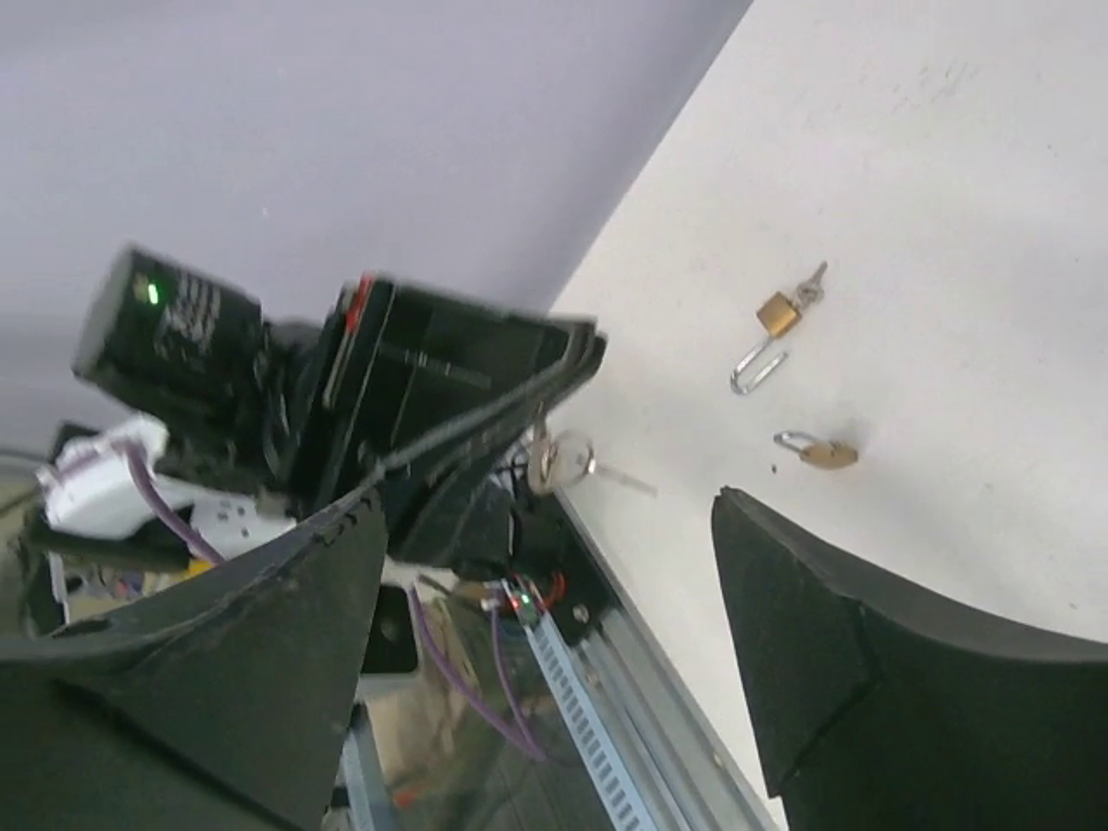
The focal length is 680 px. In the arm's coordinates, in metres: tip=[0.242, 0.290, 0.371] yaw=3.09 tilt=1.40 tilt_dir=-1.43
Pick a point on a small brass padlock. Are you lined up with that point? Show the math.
Small brass padlock: pixel (821, 454)
Going straight down, the gripper lands at: (1028, 636)
Error right in the picture ≈ -0.087 m
Error up in the picture ≈ 0.127 m
Picture right, in the arm's axes = (cos(yaw), sin(yaw)) = (cos(3.09), sin(3.09)) = (-0.999, 0.052)
Picture up, in the arm's axes = (-sin(yaw), cos(yaw)) = (-0.052, -0.999)
Move = error right × picture right + error up × picture up = -0.087 × (-0.999, 0.052) + 0.127 × (-0.052, -0.999) = (0.080, -0.131) m
Target = tip + move = (0.242, 0.290) + (0.080, -0.131) = (0.322, 0.159) m
Distance to move = √(0.080² + (-0.131)²) = 0.153 m
Lined up (within 0.02 m)? 0.153 ≥ 0.02, so no
